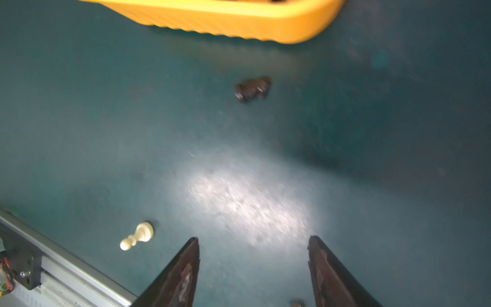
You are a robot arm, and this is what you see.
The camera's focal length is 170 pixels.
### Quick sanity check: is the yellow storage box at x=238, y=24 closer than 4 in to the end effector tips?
no

